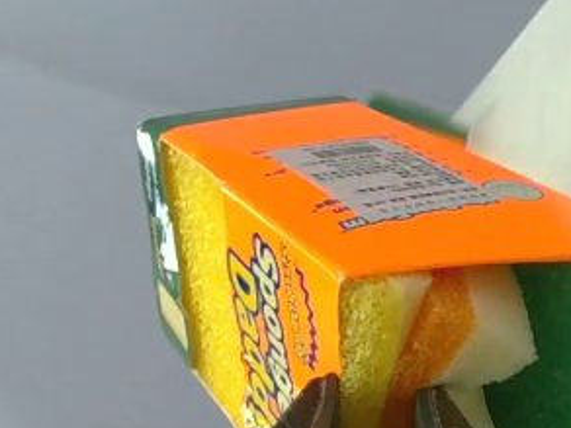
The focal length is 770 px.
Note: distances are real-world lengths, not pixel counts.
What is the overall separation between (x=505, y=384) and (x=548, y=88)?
10.61 inches

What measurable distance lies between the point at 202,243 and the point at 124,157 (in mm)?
749

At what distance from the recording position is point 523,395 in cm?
14.5

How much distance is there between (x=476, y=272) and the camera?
0.136 metres

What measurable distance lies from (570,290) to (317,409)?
2.13 inches

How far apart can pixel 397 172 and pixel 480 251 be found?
1.70 inches

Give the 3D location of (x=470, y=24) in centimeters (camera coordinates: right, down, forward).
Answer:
(15.7, -16.0, 65.8)

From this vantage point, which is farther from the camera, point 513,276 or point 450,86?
point 450,86

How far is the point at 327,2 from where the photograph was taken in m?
0.692

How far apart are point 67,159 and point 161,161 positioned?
73.1 centimetres

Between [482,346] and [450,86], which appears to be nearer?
[482,346]

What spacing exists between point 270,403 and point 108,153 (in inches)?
30.68

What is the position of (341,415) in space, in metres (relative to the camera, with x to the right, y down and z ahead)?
(0.010, 0.035, 0.131)

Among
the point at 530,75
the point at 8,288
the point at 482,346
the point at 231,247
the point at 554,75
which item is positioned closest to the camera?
the point at 482,346

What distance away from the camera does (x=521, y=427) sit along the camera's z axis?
14.7cm

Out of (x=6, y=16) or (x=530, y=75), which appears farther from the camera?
(x=6, y=16)

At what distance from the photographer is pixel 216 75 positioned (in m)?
0.842

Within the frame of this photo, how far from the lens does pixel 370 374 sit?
0.426ft

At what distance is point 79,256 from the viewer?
2.840 feet

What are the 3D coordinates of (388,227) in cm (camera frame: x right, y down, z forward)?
(1.9, 0.3, 14.3)

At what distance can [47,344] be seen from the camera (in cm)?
82.5

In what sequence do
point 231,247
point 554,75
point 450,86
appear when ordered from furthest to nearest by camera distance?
1. point 450,86
2. point 554,75
3. point 231,247

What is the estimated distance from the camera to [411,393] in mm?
133
